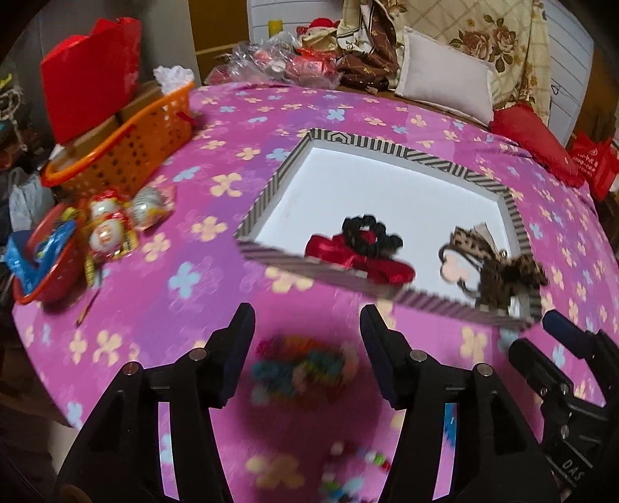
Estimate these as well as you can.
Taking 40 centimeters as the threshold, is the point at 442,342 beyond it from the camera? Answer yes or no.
no
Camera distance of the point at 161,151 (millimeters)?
approx. 346 millimeters
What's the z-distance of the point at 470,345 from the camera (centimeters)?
approx. 17.6 centimeters
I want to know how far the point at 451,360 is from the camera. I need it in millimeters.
approx. 171 millimeters
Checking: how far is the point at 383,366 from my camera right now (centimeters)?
approx. 7.9 centimeters
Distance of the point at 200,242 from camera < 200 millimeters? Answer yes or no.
no
